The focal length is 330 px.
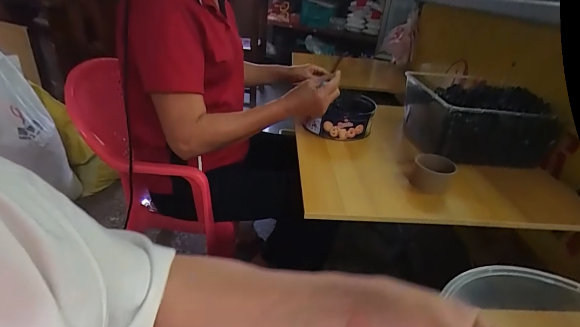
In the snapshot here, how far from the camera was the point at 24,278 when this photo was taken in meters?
0.162

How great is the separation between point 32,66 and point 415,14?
214.0 centimetres

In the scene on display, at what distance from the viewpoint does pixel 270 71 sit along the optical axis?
3.947 feet

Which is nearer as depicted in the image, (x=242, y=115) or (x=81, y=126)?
(x=242, y=115)

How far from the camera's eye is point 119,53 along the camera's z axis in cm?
81.8

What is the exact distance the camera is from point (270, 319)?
27.2 cm

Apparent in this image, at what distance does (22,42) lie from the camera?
1594 millimetres

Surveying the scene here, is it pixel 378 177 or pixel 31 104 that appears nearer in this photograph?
pixel 378 177

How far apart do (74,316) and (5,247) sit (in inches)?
2.10

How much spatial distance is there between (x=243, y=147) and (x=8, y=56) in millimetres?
1090

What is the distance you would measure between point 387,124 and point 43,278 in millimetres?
1061

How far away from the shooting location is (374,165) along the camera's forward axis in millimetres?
798

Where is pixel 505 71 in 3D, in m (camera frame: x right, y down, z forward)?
(0.732, -0.313, 1.120)

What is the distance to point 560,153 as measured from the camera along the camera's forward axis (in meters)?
0.859

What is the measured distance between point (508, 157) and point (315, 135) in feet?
1.577

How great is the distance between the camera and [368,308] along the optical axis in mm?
240

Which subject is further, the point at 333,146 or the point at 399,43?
the point at 399,43

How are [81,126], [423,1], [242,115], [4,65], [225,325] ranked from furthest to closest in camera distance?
[423,1], [4,65], [81,126], [242,115], [225,325]

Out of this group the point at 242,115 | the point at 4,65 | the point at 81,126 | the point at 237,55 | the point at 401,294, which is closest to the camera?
the point at 401,294

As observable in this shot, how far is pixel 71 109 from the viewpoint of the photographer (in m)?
0.805

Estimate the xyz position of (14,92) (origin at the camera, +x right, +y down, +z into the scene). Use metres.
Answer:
(-0.981, -0.253, 1.174)

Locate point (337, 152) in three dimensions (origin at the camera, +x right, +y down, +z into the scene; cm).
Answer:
(11.9, -2.8, 83.2)

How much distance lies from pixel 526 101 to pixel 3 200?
98.6 centimetres
